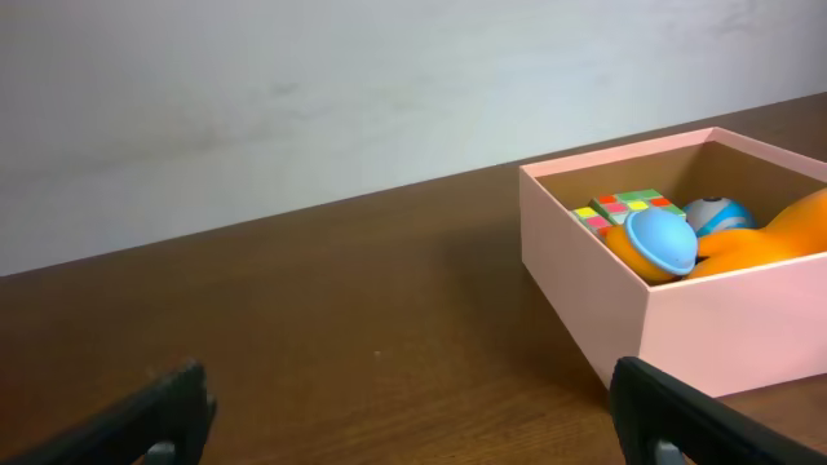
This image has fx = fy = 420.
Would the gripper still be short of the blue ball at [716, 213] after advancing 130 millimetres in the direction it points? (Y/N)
Y.
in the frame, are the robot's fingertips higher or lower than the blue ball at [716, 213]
Lower.
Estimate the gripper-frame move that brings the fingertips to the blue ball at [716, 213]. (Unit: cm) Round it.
right 25, down 6, forward 24
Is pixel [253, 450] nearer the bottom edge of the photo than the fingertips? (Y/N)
Y.
